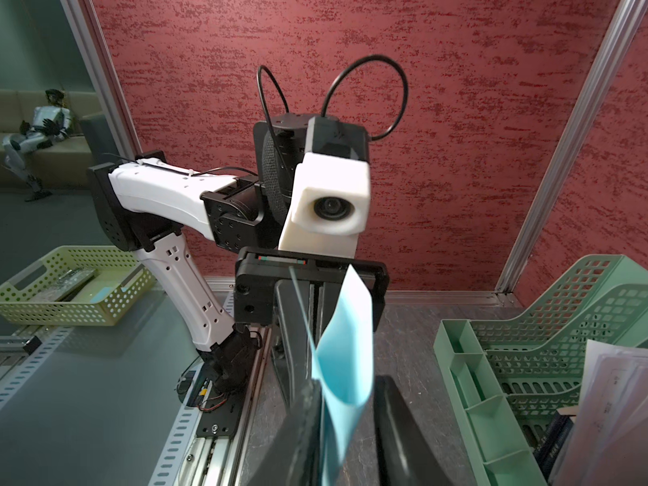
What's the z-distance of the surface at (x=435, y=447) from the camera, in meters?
About 0.495m.

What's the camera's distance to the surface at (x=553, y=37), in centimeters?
About 50.2cm.

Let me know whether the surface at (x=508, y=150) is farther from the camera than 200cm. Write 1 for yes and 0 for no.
0

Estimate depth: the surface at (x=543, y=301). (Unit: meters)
About 0.556m.

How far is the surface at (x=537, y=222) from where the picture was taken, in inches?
About 27.3in.

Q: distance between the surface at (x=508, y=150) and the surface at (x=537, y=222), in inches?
About 8.6in.

